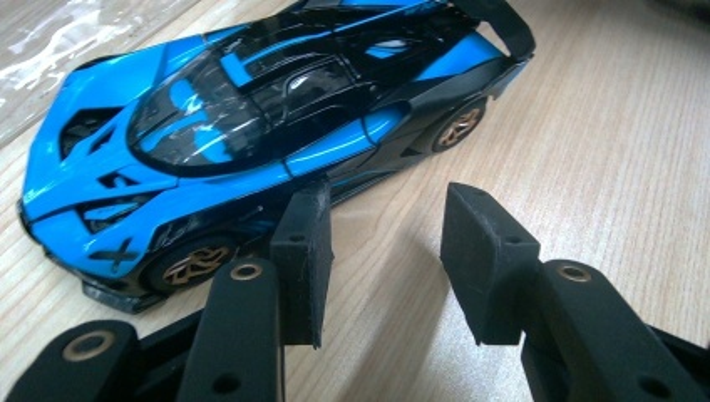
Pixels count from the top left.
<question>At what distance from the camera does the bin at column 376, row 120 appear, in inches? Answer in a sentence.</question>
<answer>I can't tell, because I don't see any bin.</answer>
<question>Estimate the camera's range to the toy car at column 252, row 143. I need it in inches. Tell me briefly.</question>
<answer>Maybe 3.6 in.</answer>
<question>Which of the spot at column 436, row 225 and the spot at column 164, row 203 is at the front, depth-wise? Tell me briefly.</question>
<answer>The spot at column 164, row 203.</answer>
